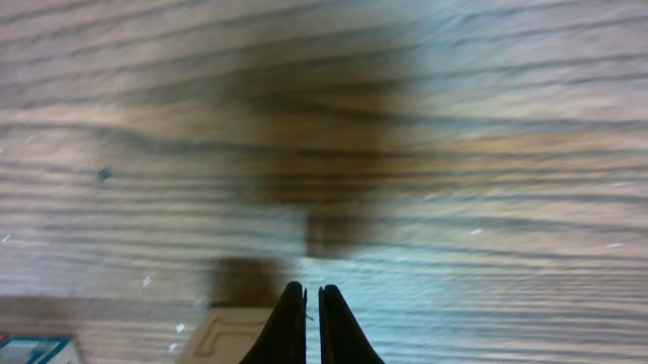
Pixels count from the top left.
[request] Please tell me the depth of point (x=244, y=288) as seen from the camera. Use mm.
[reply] 117 mm
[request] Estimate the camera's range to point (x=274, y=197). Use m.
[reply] 0.11 m
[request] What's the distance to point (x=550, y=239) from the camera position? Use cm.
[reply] 10 cm
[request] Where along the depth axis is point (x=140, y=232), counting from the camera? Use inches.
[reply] 4 in
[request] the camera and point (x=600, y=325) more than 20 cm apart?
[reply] no
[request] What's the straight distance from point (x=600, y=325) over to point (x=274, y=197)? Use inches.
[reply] 5 in
